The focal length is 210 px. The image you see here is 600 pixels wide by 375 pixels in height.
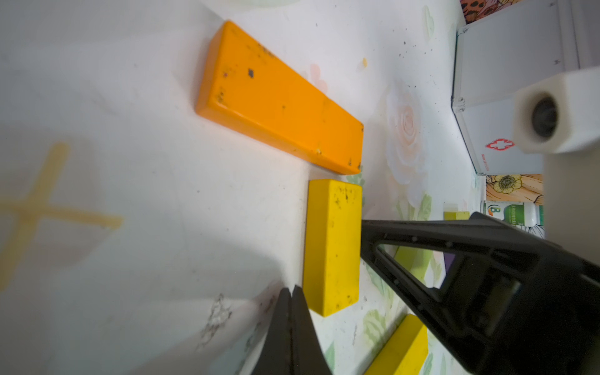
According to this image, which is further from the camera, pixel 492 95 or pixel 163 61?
pixel 492 95

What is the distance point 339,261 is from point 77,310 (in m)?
0.09

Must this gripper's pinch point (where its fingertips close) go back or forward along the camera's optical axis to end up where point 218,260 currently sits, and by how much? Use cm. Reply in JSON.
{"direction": "back", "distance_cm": 1.8}

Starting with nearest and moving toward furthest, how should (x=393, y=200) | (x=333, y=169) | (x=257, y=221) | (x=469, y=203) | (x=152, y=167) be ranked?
(x=152, y=167)
(x=257, y=221)
(x=333, y=169)
(x=393, y=200)
(x=469, y=203)

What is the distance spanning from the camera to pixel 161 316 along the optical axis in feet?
0.21

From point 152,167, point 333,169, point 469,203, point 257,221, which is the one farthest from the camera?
point 469,203

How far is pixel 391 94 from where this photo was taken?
181 mm

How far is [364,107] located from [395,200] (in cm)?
8.1

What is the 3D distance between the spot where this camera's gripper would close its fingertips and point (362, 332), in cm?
7.9

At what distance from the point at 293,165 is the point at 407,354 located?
0.16 meters

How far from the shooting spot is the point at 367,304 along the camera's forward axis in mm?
147

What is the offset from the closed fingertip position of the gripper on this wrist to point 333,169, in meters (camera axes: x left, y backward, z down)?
(-0.021, -0.018, -0.057)

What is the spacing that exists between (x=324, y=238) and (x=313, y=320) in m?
0.04

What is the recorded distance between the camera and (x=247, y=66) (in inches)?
2.80

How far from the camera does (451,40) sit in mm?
338

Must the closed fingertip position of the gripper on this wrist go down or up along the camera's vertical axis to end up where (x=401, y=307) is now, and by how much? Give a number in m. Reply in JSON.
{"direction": "down", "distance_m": 0.053}

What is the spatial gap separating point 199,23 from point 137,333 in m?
0.10

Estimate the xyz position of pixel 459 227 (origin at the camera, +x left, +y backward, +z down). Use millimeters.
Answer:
(-94, -119, 24)

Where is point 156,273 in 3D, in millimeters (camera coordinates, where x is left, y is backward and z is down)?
(42, -64, 26)

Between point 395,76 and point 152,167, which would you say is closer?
point 152,167

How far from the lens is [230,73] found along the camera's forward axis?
6.7 centimetres

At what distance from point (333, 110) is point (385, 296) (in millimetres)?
144

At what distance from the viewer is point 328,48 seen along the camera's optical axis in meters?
0.12

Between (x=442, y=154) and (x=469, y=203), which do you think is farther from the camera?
(x=469, y=203)

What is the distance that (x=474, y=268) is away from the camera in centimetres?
11.5

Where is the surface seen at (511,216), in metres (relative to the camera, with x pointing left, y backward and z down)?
(-0.477, -0.460, 0.071)

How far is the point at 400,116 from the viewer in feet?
0.63
